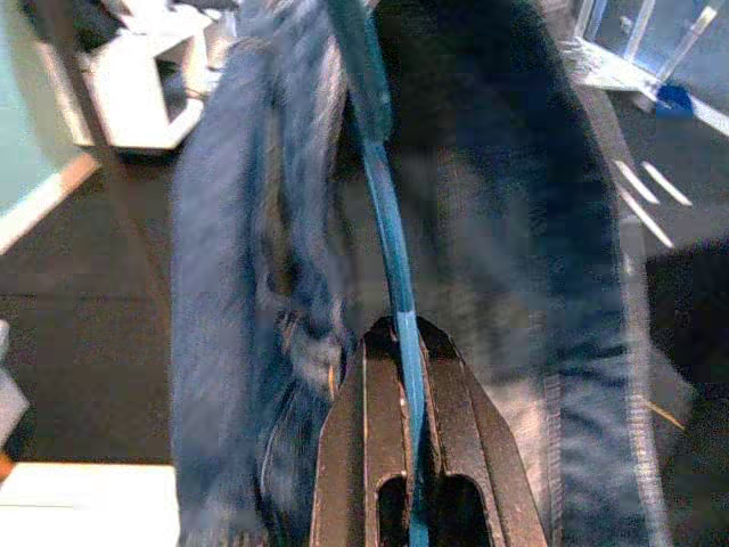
point column 392, row 262 camera distance: 3.3 inches.
depth at point column 244, row 384: 4.8 inches.
lens-to-point column 343, row 405 distance: 2.9 inches.
nearest to cam (point column 429, row 424|point column 329, row 72): Point column 429, row 424.
